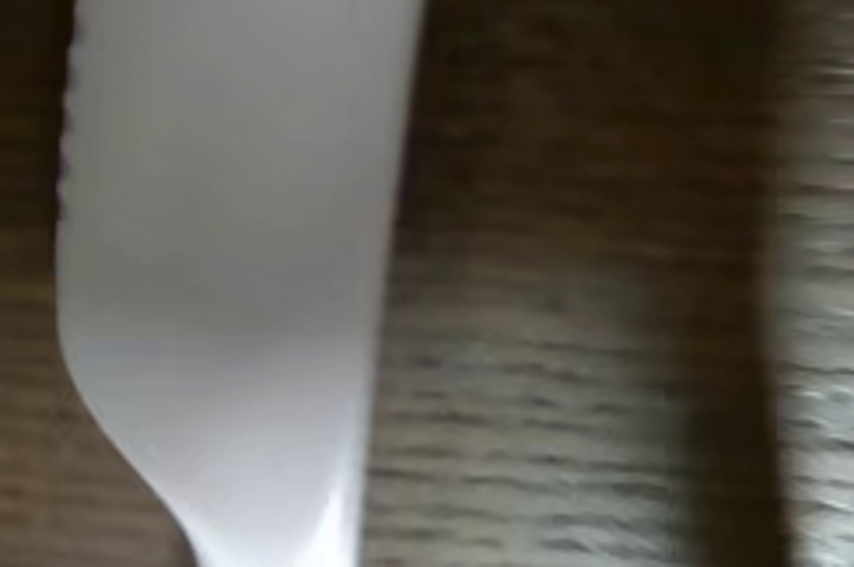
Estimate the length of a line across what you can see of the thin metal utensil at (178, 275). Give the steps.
Real size: about 2.4 cm
Endpoints: (57, 263), (381, 296)
Size in the image = sqrt((381 - 57)^2 + (296 - 263)^2) = 326 px
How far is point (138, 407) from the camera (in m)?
0.088
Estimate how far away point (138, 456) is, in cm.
9.1
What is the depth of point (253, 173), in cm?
7.9
